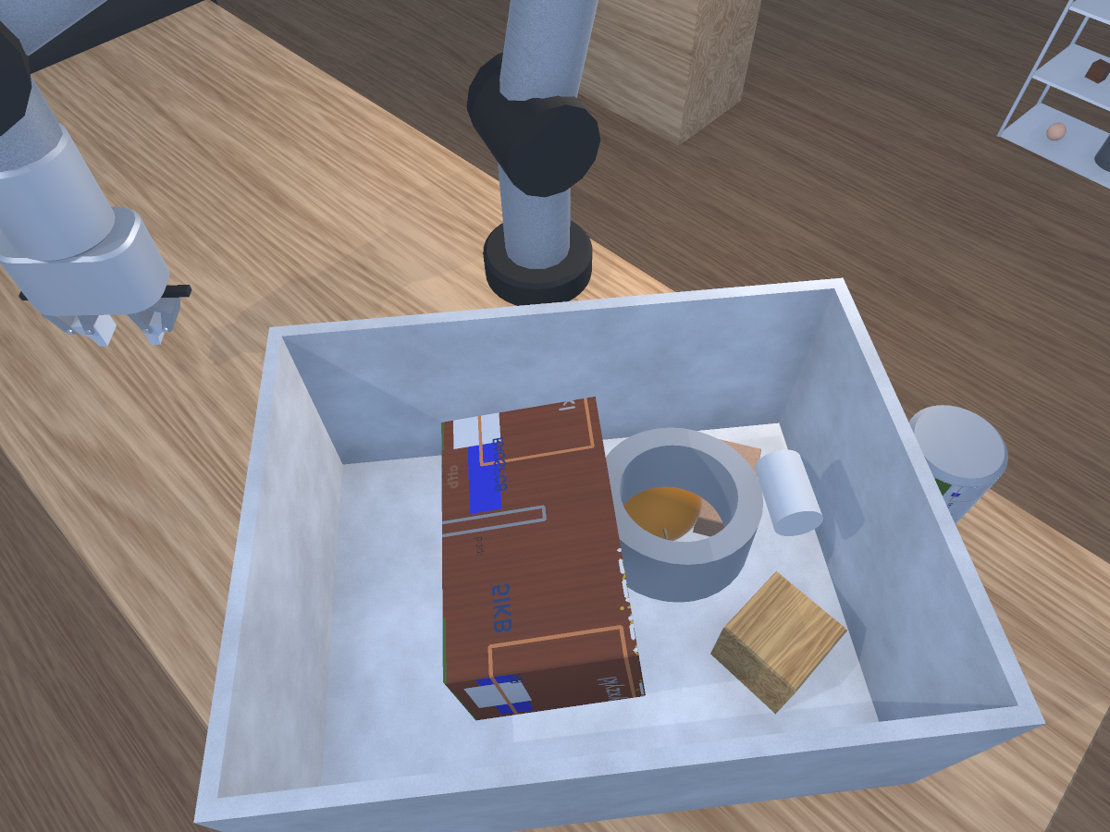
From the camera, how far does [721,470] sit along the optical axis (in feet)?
1.642

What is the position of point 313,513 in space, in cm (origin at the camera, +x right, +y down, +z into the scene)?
(-17.4, 7.0, 53.9)

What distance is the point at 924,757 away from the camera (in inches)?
16.02

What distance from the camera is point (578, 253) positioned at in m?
0.740

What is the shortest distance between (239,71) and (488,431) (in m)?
0.824

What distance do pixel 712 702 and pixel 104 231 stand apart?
21.22 inches

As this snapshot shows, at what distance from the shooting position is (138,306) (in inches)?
21.97

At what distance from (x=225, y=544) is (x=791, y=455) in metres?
0.443

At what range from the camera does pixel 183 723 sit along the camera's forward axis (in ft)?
3.721

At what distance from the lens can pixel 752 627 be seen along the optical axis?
1.629 feet

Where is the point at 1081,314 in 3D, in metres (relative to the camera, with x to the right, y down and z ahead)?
(1.112, -0.214, 1.579)

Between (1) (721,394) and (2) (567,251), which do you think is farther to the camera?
(2) (567,251)

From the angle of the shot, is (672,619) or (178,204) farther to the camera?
(178,204)

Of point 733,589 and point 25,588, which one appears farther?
point 25,588

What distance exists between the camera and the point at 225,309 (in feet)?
2.466

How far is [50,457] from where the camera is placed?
654 mm

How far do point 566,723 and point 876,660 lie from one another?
0.217m
